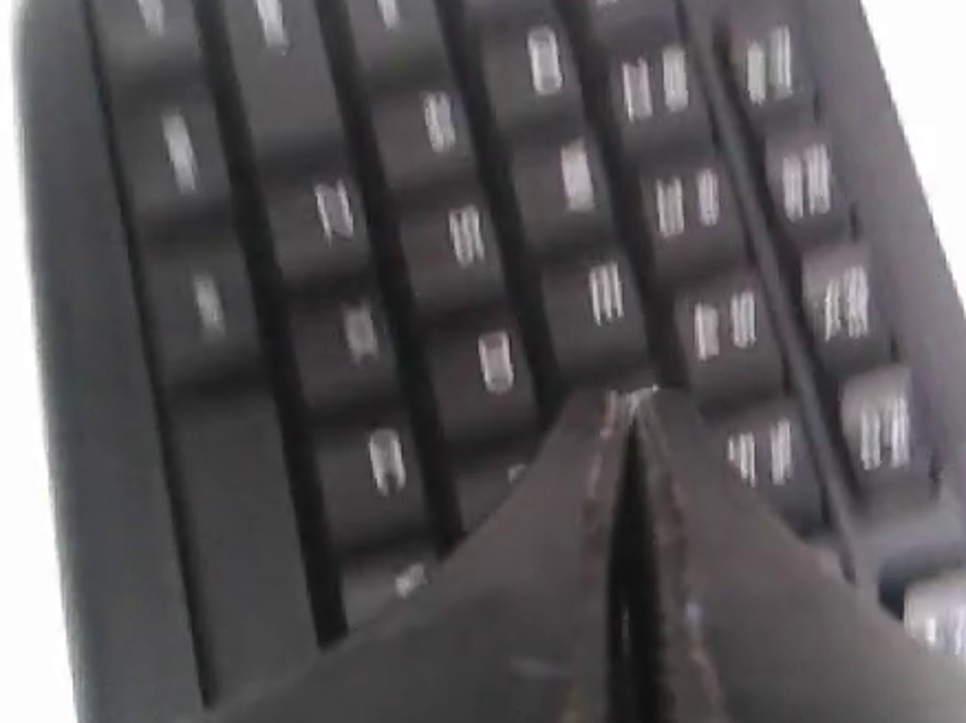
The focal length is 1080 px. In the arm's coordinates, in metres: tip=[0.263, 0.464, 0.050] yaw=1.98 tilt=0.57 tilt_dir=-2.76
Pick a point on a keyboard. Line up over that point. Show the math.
Keyboard: at (473, 139)
Going straight down, the gripper lands at: (613, 509)
Offset right in the image ≈ -0.023 m
Offset up in the image ≈ 0.057 m
Image right, in the arm's axes = (cos(yaw), sin(yaw)) = (cos(1.98), sin(1.98)) = (-0.398, 0.917)
Image up, in the arm's axes = (-sin(yaw), cos(yaw)) = (-0.917, -0.398)
Move = offset right · image right + offset up · image up = -0.023 · (-0.398, 0.917) + 0.057 · (-0.917, -0.398) = (-0.043, -0.044) m
Target = tip + move = (0.263, 0.464) + (-0.043, -0.044) = (0.220, 0.420) m
Length of the move = √((-0.043)² + (-0.044)²) = 0.062 m
Lined up already (within 0.02 m)? 0.062 ≥ 0.02, so no
